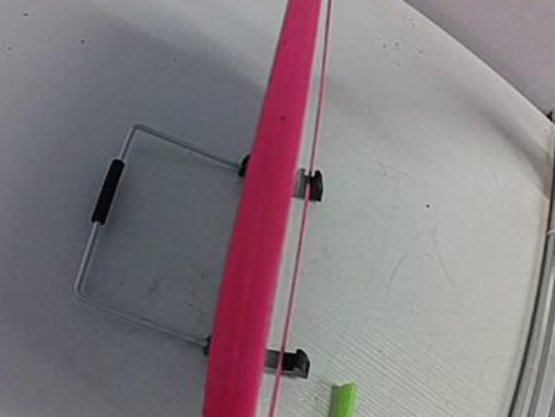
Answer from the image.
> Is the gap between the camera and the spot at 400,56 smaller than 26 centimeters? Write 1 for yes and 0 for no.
0
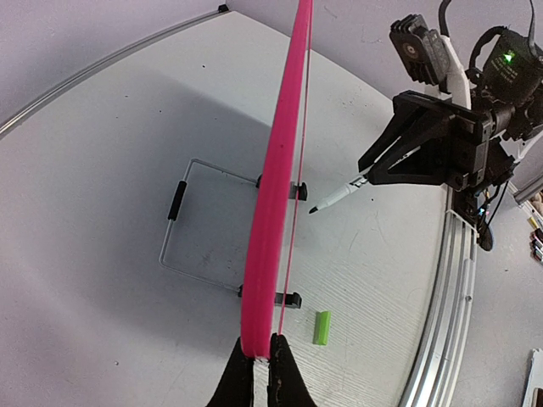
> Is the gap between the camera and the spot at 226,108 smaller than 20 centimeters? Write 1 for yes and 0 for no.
0
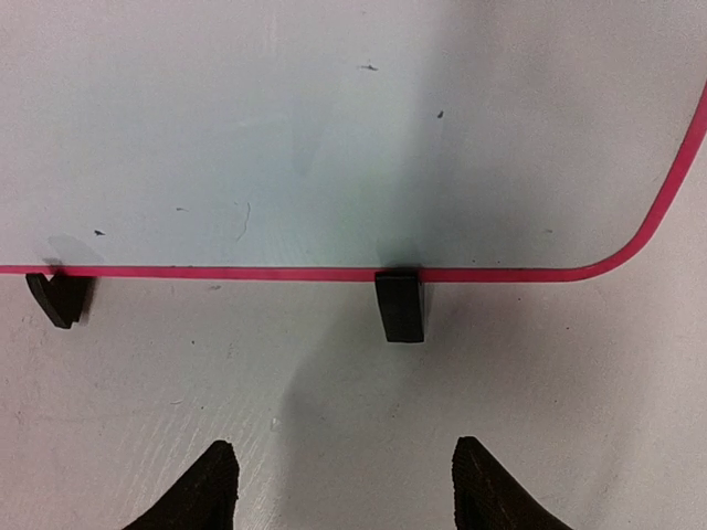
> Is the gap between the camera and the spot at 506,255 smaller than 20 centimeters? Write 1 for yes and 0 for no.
1
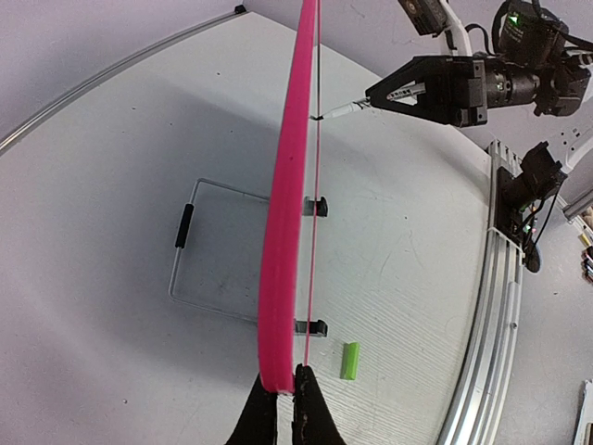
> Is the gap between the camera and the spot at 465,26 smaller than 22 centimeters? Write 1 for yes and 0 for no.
0
